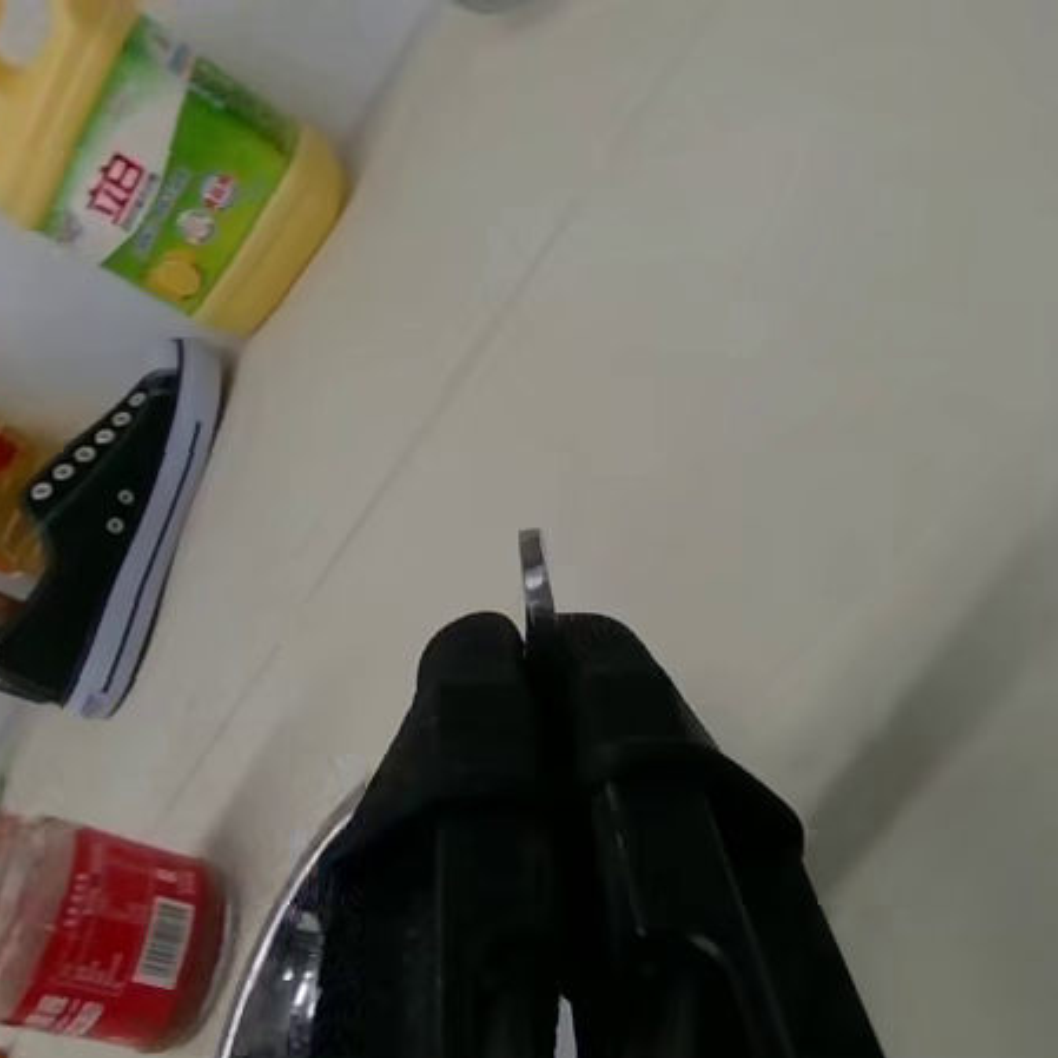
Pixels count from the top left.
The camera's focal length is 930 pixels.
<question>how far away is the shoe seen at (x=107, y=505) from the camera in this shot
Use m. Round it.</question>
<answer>0.56</answer>
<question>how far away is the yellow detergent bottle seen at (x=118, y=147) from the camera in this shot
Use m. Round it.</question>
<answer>0.53</answer>
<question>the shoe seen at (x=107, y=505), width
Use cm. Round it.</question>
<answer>9</answer>
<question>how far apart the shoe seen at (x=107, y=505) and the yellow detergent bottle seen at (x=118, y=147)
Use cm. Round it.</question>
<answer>21</answer>
